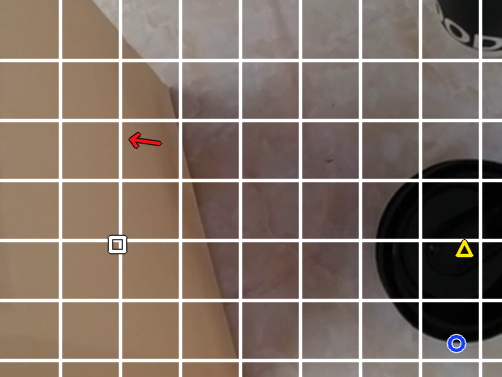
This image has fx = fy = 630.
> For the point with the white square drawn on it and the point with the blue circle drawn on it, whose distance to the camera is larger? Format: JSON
{"answer": "point with the blue circle drawn on it"}
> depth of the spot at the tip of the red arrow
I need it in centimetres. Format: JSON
{"answer_cm": 29.5}
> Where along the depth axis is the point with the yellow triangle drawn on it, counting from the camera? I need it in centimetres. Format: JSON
{"answer_cm": 30.5}
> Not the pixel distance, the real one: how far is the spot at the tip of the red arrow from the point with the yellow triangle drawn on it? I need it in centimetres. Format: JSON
{"answer_cm": 17.3}
